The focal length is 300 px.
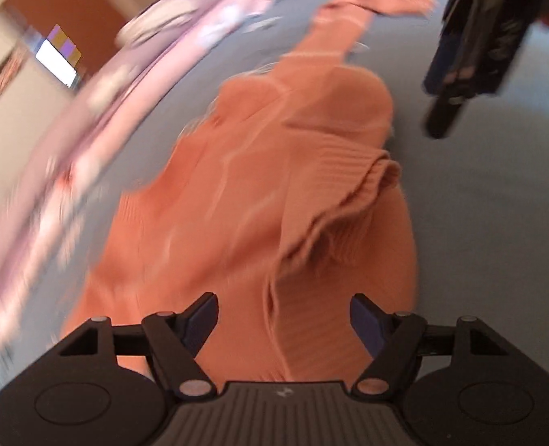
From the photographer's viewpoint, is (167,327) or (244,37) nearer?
(167,327)

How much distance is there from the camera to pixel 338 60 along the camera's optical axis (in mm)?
411

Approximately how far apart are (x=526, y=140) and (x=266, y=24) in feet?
2.723

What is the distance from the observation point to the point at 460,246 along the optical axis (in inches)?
7.61

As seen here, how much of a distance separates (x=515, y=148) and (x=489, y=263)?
0.118 meters

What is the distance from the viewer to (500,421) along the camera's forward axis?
0.039 metres

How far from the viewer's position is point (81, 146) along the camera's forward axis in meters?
0.679

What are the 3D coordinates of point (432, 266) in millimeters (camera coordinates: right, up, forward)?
(115, -32, 199)

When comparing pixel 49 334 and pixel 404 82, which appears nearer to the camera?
pixel 404 82

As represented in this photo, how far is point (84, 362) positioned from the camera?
6.1 cm

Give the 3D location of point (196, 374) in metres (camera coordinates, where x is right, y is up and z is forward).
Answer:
(-0.019, -0.036, 0.064)

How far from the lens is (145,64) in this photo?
0.719 metres

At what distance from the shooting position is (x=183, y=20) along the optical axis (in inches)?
28.54

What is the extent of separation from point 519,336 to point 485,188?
12.0 centimetres

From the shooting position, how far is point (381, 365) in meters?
0.066

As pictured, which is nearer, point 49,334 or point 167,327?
point 167,327

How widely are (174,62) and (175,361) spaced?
891 millimetres
